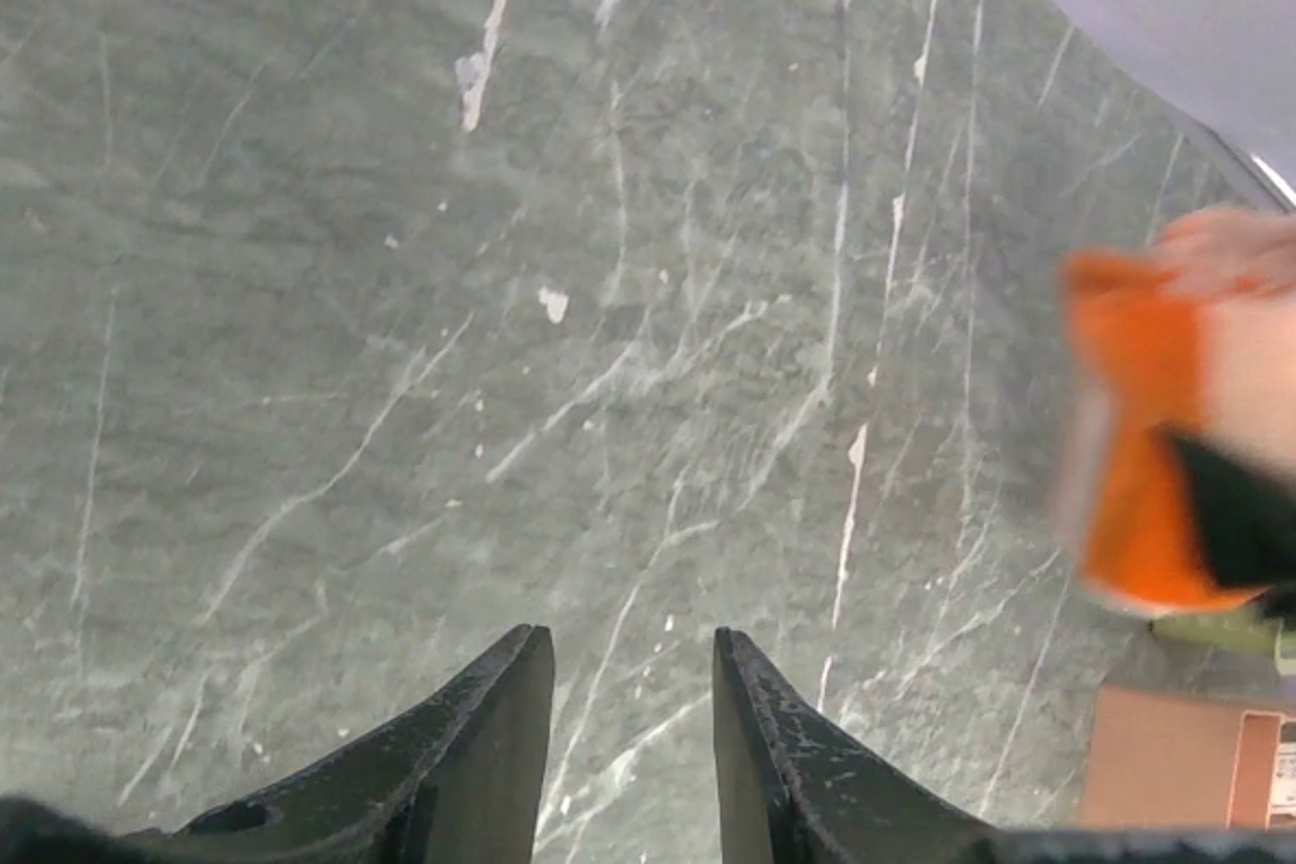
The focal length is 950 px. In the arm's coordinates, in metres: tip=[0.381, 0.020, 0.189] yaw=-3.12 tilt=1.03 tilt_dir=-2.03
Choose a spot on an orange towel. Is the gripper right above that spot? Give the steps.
Orange towel: at (1218, 317)
Where the gripper would land: (292, 570)
Gap right in the picture ≈ 0.292 m
Gap up in the picture ≈ 0.096 m
Picture right, in the arm's axes = (cos(yaw), sin(yaw)) = (cos(-3.12), sin(-3.12)) = (-1.000, -0.022)
Picture up, in the arm's axes = (-sin(yaw), cos(yaw)) = (0.022, -1.000)
Move = gap right × picture right + gap up × picture up = 0.292 × (-1.000, -0.022) + 0.096 × (0.022, -1.000) = (-0.290, -0.102) m
New position = tip + move = (0.381, 0.020) + (-0.290, -0.102) = (0.091, -0.082) m
Length of the move = √((-0.290)² + (-0.102)²) = 0.307 m
Lined up (within 0.02 m)? 0.307 ≥ 0.02, so no
